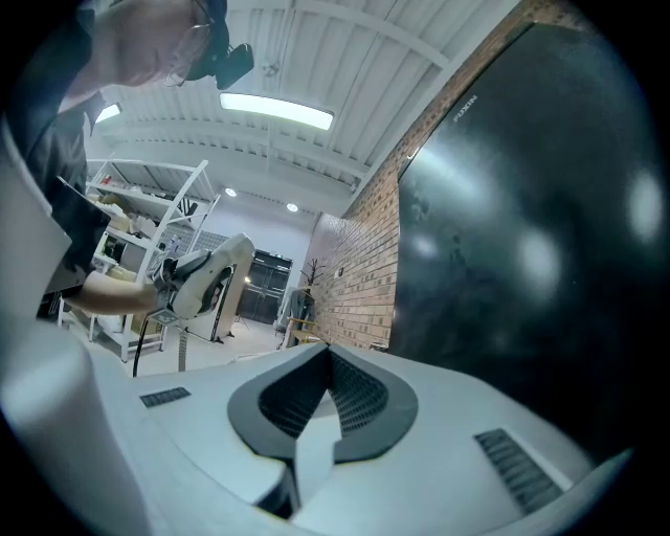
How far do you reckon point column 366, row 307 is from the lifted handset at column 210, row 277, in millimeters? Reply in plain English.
Point column 366, row 307 and the lifted handset at column 210, row 277 are 925 mm apart.
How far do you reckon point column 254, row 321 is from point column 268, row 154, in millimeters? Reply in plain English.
Point column 254, row 321 and point column 268, row 154 are 5578 mm apart.
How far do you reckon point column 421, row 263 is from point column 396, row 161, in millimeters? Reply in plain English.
Point column 421, row 263 and point column 396, row 161 are 1385 mm apart.
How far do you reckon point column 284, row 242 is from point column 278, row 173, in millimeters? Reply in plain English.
Point column 284, row 242 and point column 278, row 173 are 3311 mm apart.
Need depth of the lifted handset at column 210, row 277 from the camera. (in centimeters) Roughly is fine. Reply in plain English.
The lifted handset at column 210, row 277 sits 26 cm from the camera.
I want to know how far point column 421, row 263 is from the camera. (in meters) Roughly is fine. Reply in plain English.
Point column 421, row 263 sits 0.19 m from the camera.
